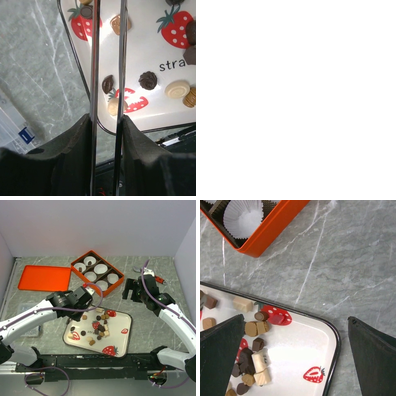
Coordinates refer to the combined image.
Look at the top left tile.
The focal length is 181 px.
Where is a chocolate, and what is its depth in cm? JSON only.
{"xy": [177, 89], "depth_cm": 27.9}
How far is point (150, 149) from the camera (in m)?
0.077
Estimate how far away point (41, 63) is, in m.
0.309
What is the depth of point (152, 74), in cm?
28.3
